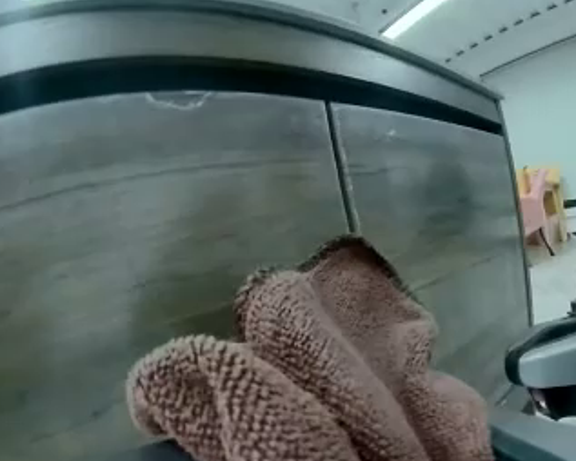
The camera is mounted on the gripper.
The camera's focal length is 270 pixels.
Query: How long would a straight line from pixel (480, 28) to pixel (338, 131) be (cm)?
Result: 398.4
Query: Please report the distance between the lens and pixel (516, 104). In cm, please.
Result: 255.8
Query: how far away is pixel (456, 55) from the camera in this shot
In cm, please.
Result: 313.4
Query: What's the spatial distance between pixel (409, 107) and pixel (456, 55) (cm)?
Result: 428.1
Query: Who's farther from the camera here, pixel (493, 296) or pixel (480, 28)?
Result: pixel (480, 28)
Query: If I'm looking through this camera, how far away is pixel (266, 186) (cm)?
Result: 22.2
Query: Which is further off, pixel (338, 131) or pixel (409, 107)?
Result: pixel (409, 107)
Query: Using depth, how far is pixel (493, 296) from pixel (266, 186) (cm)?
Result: 36.3
